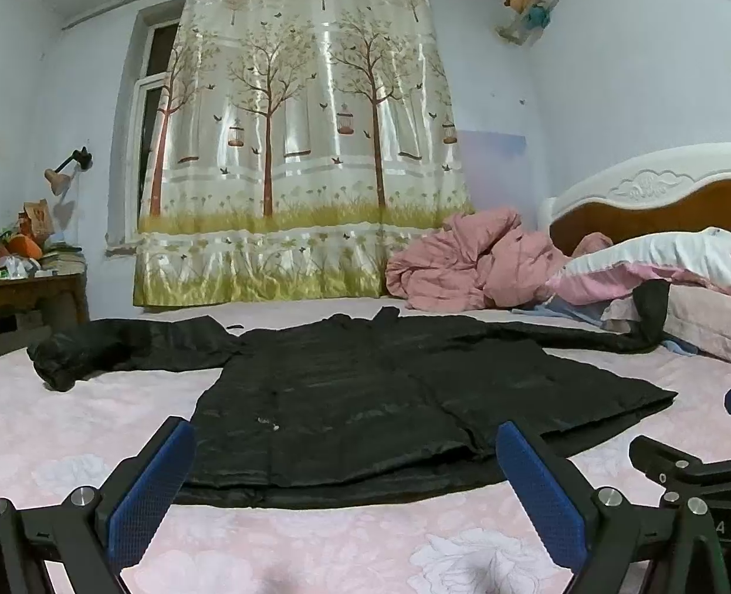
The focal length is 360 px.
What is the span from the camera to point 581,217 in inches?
53.19

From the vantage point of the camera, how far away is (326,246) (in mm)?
1563

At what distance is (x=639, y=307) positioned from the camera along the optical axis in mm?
588

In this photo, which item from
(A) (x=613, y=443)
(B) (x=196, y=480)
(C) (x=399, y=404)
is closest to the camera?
(B) (x=196, y=480)

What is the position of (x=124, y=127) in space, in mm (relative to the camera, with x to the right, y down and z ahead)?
(-1363, -998, 1562)

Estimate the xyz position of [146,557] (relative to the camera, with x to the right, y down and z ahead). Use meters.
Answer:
(-0.131, 0.157, 0.145)

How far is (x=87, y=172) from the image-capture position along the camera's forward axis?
1.46 meters

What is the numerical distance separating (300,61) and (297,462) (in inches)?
70.98

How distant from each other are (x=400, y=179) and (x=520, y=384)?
1.35m

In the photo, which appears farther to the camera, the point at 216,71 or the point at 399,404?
the point at 216,71

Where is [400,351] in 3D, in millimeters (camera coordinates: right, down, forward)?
(63, 95, 627)

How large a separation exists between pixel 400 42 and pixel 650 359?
1.84 metres

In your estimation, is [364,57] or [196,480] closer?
[196,480]

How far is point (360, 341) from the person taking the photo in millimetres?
719

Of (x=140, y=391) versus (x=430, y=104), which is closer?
(x=140, y=391)

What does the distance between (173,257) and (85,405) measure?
117.9cm

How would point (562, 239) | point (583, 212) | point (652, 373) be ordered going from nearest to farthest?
1. point (652, 373)
2. point (583, 212)
3. point (562, 239)

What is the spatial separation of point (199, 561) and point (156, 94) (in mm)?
2312

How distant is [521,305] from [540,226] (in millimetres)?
785

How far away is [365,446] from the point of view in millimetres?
271

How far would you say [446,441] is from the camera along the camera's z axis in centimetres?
25.6

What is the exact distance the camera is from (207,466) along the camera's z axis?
233 millimetres

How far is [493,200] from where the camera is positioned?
1.68 m
